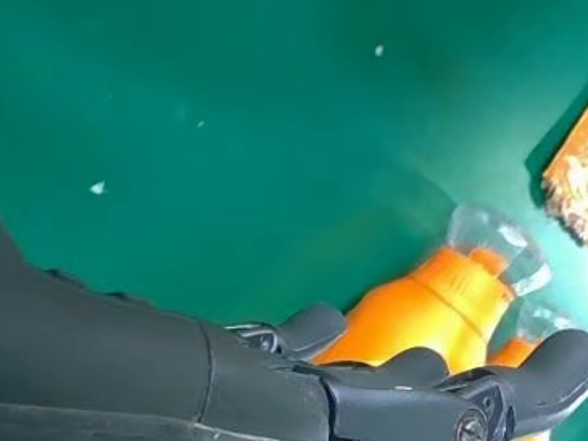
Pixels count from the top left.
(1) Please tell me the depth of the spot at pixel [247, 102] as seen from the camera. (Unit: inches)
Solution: It's 11.5 inches away.
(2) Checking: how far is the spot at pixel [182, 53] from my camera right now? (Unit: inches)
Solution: Depth: 10.7 inches.
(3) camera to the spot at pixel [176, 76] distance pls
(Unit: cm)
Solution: Maybe 27.3 centimeters.
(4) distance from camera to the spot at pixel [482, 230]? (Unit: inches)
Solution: The camera is 14.1 inches from the spot at pixel [482, 230].
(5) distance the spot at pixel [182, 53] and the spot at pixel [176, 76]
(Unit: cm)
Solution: About 0.9 centimeters.
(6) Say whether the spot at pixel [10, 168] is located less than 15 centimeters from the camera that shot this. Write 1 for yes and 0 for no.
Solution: 0
